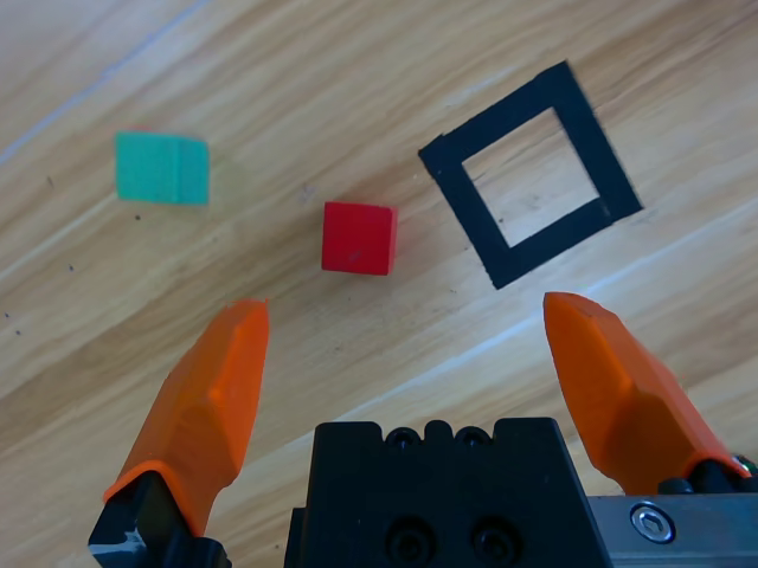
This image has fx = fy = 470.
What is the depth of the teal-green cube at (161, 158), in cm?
27.6
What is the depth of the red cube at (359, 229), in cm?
26.9
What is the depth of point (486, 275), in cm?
30.4
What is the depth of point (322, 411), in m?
0.335
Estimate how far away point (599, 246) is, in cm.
29.3
